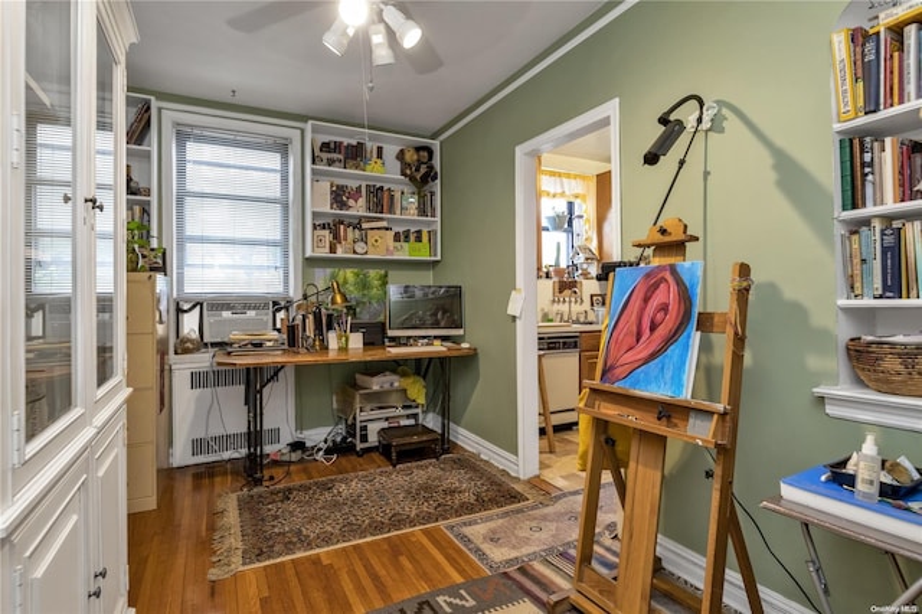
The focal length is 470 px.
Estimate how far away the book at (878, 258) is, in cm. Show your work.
Opposite edges: (881, 217), (881, 296)
Actual size ≈ 24.2 cm
Size in the image = 296 − 217 = 79 px
Depth = focal length × actual size / size in the image = 470 × 24.2 / 79 = 144.0 cm
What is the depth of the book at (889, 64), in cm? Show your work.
Opposite edges: (890, 28), (891, 106)
Actual size ≈ 23.2 cm
Size in the image = √((891 − 890)² + (106 − 28)²) = 78 px
Depth = focal length × actual size / size in the image = 470 × 23.2 / 78 = 139.8 cm
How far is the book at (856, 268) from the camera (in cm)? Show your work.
Opposite edges: (853, 232), (856, 297)
Actual size ≈ 20.7 cm
Size in the image = √((856 − 853)² + (297 − 232)²) = 65 px
Depth = focal length × actual size / size in the image = 470 × 20.7 / 65 = 149.7 cm
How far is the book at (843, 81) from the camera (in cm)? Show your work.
Opposite edges: (839, 30), (846, 120)
Actual size ≈ 28.4 cm
Size in the image = √((846 − 839)² + (120 − 30)²) = 90 px
Depth = focal length × actual size / size in the image = 470 × 28.4 / 90 = 148.3 cm
